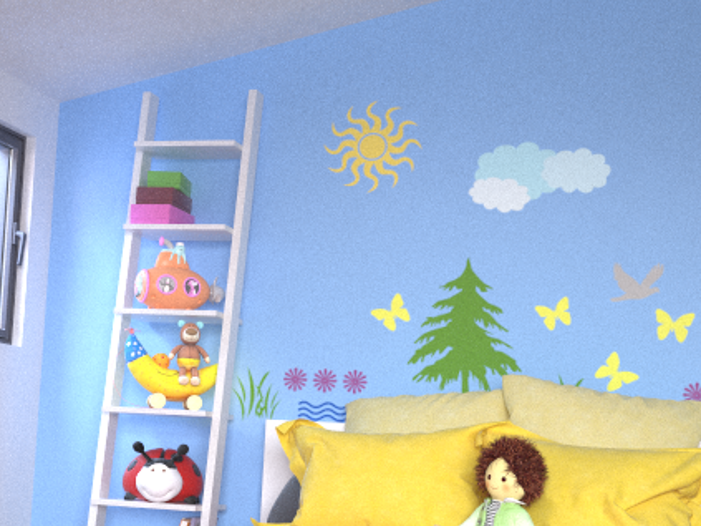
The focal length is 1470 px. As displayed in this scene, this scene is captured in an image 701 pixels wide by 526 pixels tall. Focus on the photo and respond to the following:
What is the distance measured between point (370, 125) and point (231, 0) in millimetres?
618

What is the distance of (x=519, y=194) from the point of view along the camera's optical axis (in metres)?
4.53

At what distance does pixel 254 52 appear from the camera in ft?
15.8

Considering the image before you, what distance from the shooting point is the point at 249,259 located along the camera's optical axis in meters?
4.71

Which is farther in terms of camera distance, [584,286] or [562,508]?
[584,286]

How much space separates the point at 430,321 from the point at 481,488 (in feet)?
3.20

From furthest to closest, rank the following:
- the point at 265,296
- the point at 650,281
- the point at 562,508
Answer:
the point at 265,296 > the point at 650,281 > the point at 562,508

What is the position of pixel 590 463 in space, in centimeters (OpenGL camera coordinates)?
(60, -50, -370)

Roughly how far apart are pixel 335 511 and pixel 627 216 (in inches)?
52.2

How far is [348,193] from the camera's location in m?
4.66

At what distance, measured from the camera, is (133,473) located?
438 centimetres

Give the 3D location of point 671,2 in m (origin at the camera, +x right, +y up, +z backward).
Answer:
(0.96, 0.77, -4.50)

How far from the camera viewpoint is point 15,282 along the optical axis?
4731 mm

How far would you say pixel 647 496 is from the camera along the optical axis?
3.62 metres

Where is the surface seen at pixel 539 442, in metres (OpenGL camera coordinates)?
(0.49, -0.47, -3.83)

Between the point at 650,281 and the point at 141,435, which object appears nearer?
the point at 650,281

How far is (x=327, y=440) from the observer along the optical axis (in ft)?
13.0

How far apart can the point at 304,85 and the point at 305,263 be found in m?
0.57

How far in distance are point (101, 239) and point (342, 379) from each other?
3.12ft

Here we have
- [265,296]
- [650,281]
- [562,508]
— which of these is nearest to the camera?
[562,508]

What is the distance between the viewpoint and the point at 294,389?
461cm

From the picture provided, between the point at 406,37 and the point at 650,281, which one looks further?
the point at 406,37

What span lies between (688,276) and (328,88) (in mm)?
1267
